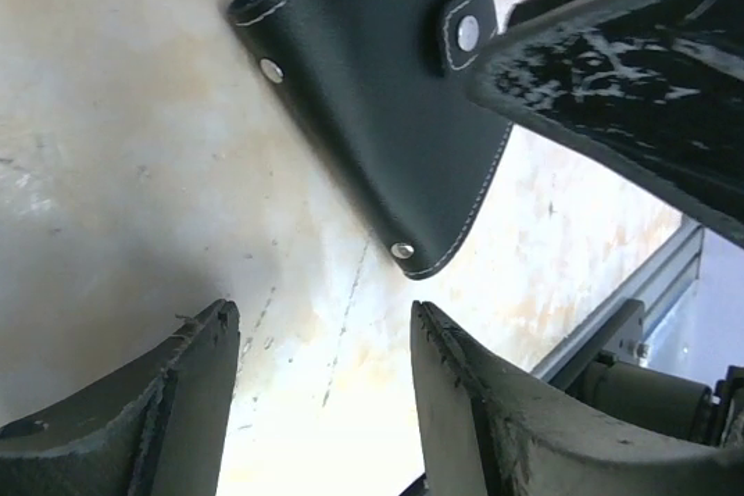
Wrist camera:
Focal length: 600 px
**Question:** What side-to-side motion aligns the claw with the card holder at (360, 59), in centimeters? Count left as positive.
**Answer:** -1

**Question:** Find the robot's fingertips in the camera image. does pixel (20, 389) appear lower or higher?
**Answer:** lower

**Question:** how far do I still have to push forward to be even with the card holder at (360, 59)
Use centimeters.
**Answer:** 5

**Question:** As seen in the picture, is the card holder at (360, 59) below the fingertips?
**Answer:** no

